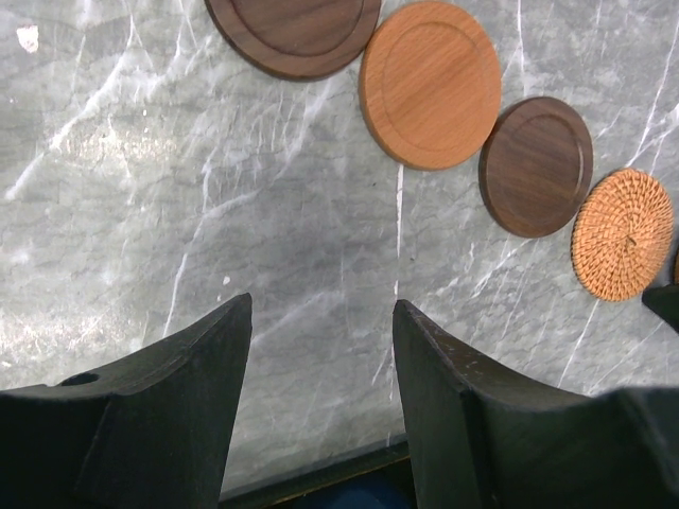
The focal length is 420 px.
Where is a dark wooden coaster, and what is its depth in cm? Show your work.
Pixel: (300, 39)
Opposite edges: (227, 39), (368, 39)
Size in the image = 368 - 227 = 141 px
Actual size: about 7.2 cm
Distance = focal length * actual size / size in the image = 420 * 7.2 / 141 = 21.4 cm
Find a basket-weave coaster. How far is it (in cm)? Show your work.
Pixel: (623, 225)
Opposite edges: (593, 293), (651, 177)
Size in the image = sqrt((651 - 593)^2 + (293 - 177)^2) = 130 px
Actual size: about 9.6 cm
Distance = focal length * actual size / size in the image = 420 * 9.6 / 130 = 31.0 cm
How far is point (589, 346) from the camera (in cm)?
32.2
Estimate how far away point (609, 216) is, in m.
0.296
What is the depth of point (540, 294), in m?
0.295
